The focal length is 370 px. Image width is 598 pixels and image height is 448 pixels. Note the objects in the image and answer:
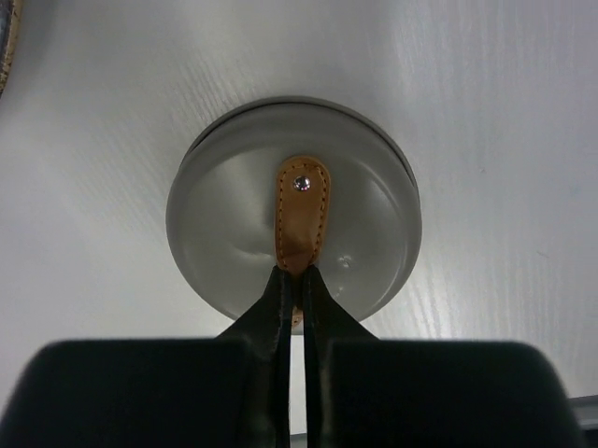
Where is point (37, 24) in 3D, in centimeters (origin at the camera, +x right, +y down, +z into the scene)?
(-9.4, -7.2, 12.8)

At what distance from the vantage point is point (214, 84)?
0.446ft

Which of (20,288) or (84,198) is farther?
(20,288)

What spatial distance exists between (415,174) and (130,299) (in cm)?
16.1

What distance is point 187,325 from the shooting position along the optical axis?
20.7 cm

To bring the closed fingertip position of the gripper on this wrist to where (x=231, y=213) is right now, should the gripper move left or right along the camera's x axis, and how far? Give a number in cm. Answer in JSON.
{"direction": "left", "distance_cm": 2.5}

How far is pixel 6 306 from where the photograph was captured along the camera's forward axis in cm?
20.8

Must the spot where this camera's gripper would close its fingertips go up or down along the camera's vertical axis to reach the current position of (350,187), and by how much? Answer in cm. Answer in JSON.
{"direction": "up", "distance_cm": 3.4}

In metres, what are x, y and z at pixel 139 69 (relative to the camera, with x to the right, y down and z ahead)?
(-0.061, -0.059, 0.135)

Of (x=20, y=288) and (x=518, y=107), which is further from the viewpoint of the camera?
(x=20, y=288)

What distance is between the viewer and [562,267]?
17.0 cm

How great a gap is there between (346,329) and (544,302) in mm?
149

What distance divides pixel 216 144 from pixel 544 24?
0.385ft

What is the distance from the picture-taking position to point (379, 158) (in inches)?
5.11

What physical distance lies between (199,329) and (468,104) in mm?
175

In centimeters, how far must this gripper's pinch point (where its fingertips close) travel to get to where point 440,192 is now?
6.9

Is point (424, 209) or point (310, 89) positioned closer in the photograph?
point (310, 89)

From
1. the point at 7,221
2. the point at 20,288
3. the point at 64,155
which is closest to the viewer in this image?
the point at 64,155

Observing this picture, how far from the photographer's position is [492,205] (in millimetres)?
155

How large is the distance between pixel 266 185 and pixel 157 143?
2.11 inches

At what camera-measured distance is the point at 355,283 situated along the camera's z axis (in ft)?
0.50

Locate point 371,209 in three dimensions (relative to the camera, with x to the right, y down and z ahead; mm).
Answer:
(25, -7, 135)

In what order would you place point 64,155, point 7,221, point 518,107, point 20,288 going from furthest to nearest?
1. point 20,288
2. point 7,221
3. point 64,155
4. point 518,107

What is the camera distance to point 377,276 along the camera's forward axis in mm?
151

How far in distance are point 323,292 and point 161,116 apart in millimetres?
95

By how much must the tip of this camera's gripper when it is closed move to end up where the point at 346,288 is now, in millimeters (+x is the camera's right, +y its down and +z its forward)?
(20, 6, 5)

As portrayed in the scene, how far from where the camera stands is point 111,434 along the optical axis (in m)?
0.03
